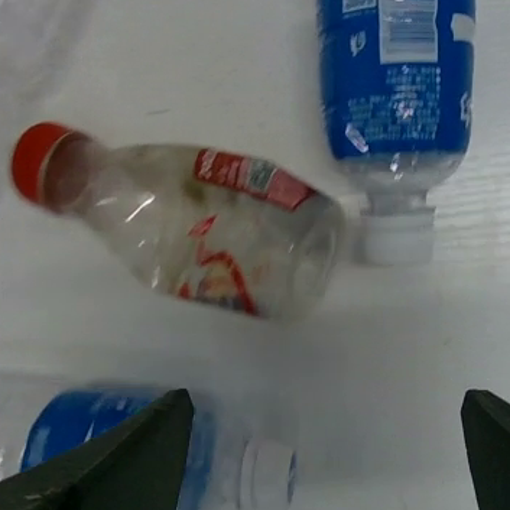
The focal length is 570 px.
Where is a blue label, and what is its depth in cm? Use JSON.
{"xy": [75, 418], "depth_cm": 24.7}
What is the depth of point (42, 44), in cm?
27.8
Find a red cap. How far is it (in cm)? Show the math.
Position in the image: (38, 143)
Edges: (20, 193), (58, 124)
Apparent size = √((58 - 20)² + (193 - 124)²) = 79 px
Actual size ≈ 3.5 cm
Depth = focal length · actual size / apparent size = 570 · 3.5 / 79 = 25.3 cm
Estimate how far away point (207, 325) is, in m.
0.288
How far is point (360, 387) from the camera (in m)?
0.285
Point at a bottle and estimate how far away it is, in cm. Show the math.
Position in the image: (214, 227)
Edges: (13, 178), (335, 257)
Apparent size = √((335 - 13)² + (257 - 178)²) = 332 px
Actual size ≈ 14.9 cm
Depth = focal length · actual size / apparent size = 570 · 14.9 / 332 = 25.6 cm
